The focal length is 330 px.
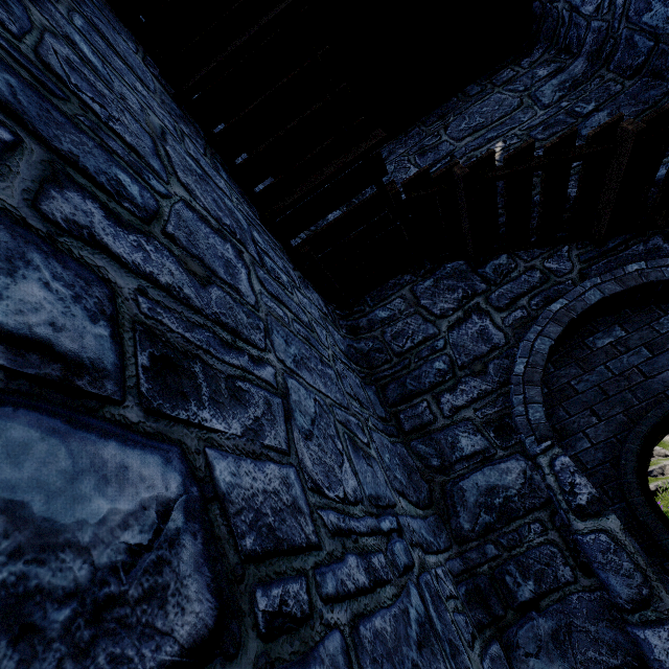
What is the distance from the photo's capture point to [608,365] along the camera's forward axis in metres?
4.20

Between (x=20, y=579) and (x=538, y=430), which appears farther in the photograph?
(x=538, y=430)

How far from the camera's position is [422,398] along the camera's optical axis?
452 centimetres

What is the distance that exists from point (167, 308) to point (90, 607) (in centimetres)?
102

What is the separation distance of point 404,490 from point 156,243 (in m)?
3.04

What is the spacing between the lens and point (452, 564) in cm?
332

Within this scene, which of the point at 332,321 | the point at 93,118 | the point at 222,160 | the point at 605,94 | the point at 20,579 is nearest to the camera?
the point at 20,579

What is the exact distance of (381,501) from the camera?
2521 millimetres

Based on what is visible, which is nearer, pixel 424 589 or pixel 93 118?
pixel 93 118

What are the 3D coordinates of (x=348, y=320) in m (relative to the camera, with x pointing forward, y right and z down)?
(5.49, 0.23, -0.23)

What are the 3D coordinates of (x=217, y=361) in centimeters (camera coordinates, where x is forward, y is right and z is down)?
(154, -54, 12)

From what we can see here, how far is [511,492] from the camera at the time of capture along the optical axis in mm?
3652

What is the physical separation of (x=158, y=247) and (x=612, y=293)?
4813 mm

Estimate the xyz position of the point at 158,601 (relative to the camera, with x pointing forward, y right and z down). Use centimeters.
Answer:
(76, -40, 61)

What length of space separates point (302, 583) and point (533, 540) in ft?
10.7

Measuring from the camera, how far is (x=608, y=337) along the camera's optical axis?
4332 millimetres

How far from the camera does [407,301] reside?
17.4 feet

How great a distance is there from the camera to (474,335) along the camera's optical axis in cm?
459

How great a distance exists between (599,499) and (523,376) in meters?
1.37

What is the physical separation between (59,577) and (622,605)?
4125mm

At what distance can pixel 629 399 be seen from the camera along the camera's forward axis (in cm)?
396

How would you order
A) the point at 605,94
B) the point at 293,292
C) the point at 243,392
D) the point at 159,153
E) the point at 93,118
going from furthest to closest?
1. the point at 605,94
2. the point at 293,292
3. the point at 159,153
4. the point at 93,118
5. the point at 243,392
